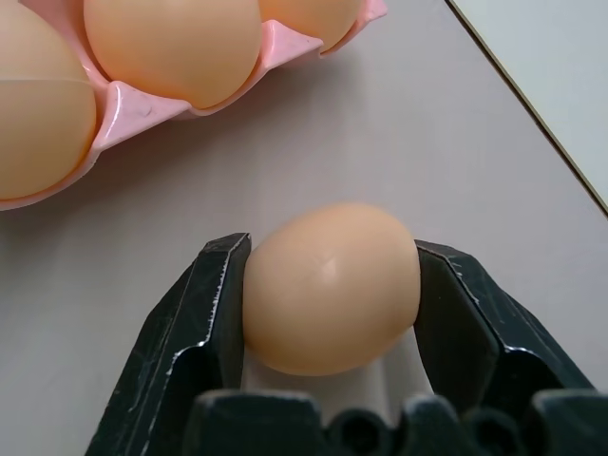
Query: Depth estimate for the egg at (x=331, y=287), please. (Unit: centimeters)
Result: 7.5
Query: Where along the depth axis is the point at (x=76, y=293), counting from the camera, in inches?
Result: 3.5
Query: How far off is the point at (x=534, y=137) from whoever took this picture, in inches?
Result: 6.8
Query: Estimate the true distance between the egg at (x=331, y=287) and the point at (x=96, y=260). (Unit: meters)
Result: 0.060
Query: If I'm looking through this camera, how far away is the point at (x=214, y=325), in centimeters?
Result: 6.3
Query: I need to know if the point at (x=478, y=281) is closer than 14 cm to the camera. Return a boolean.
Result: true
